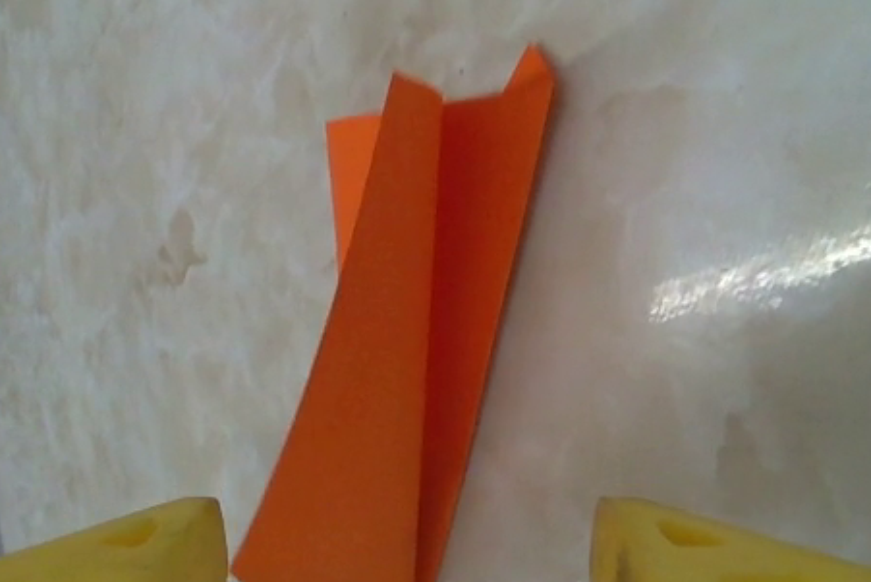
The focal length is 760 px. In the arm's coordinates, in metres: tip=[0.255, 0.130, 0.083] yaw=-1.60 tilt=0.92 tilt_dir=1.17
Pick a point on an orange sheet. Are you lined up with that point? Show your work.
Orange sheet: pixel (431, 176)
Going straight down, the gripper lands at: (720, 398)
Gap right in the picture ≈ -0.051 m
Gap up in the picture ≈ 0.040 m
Picture right, in the arm's axes = (cos(yaw), sin(yaw)) = (cos(-1.60), sin(-1.60)) = (-0.029, -1.000)
Picture up, in the arm's axes = (-sin(yaw), cos(yaw)) = (1.000, -0.029)
Move = gap right · picture right + gap up · picture up = -0.051 · (-0.029, -1.000) + 0.040 · (1.000, -0.029) = (0.041, 0.050) m
Target = tip + move = (0.255, 0.130) + (0.041, 0.050) = (0.296, 0.180) m
Distance to move = √(0.041² + 0.050²) = 0.065 m
Lined up (within 0.02 m)? 0.065 ≥ 0.02, so no
